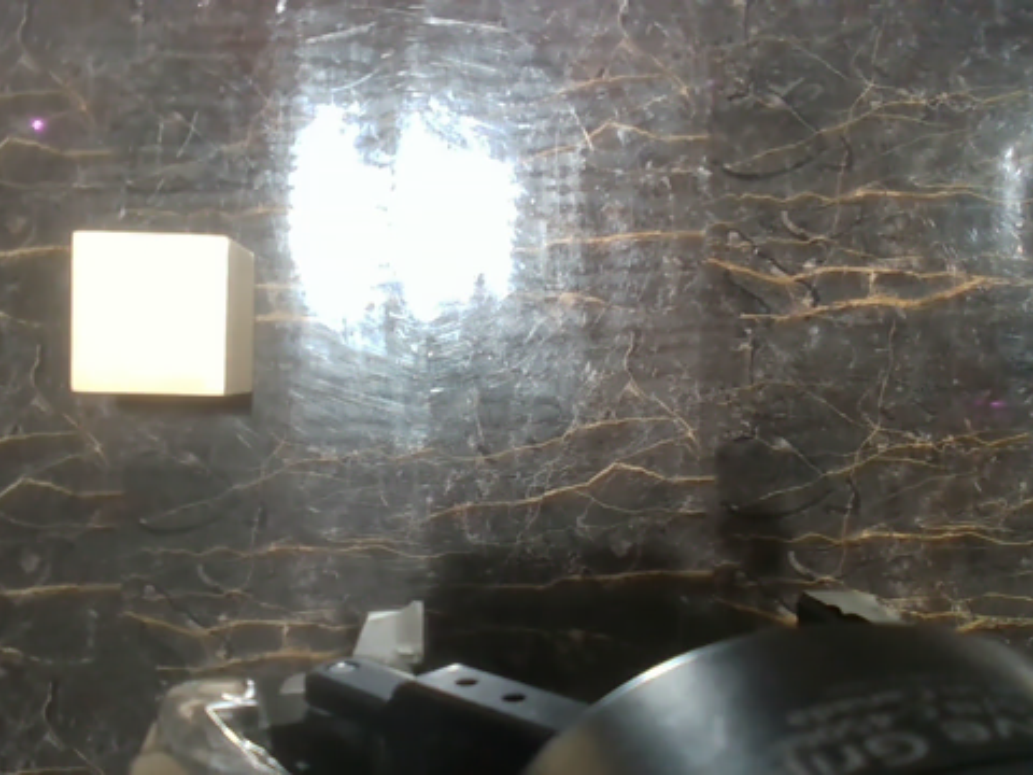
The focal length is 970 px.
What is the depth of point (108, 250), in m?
0.366
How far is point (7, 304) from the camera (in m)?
0.425
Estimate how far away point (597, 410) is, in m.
0.424
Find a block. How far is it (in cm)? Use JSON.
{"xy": [160, 283], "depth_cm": 36.5}
